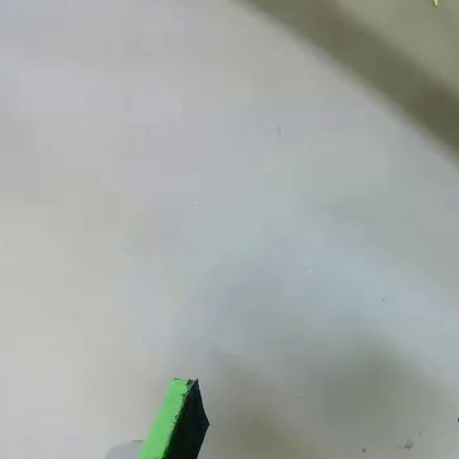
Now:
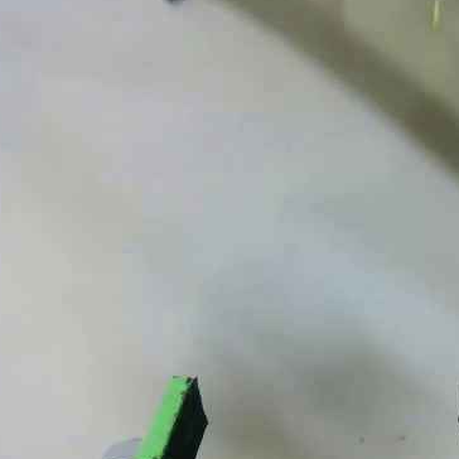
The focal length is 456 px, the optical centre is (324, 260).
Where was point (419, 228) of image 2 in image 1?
[423, 220]
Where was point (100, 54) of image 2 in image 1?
[84, 45]
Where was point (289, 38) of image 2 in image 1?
[281, 21]
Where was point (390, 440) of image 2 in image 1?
[395, 447]
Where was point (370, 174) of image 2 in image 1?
[369, 163]
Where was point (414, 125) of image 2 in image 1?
[416, 110]
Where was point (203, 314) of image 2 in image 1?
[193, 315]
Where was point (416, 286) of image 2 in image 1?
[421, 282]
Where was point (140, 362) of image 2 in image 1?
[128, 367]
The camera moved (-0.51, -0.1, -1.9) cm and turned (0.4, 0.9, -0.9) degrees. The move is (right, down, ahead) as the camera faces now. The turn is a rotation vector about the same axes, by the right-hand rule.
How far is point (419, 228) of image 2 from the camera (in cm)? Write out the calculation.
Same point in image 1: (423, 220)
Lens distortion: small
Without the rotation = (423, 220) rotated by (-0.4, -0.9, 0.9) degrees = (416, 225)
Disparity in x = 416 - 419 = -3 px, too small to triangulate
Estimated depth ~ 27.9 cm
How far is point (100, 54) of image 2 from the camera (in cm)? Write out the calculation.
Same point in image 1: (84, 45)
Lens distortion: too large to triangulate
Estimated depth ~ 26.2 cm
